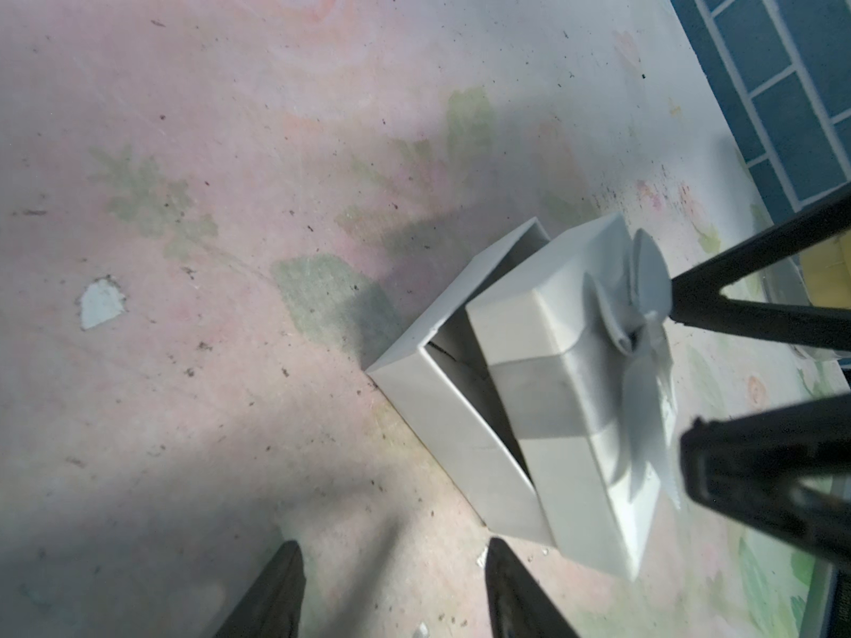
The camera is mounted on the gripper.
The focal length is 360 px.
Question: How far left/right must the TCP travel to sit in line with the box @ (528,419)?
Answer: Right: 35 mm

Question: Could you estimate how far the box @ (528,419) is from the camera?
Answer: Roughly 92 mm

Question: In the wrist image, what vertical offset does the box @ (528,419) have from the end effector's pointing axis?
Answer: Up: 30 mm

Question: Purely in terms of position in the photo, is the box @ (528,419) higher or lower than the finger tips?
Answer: Higher

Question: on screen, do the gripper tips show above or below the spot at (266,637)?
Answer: Above

